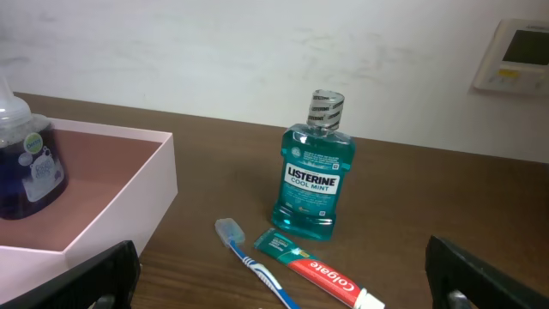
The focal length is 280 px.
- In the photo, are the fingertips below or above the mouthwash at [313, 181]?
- below
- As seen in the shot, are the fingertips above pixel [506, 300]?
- yes
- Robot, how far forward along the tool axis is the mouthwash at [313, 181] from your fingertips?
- roughly 18.6 cm
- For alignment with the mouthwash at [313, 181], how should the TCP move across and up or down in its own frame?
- right by 4.3 cm, down by 7.9 cm
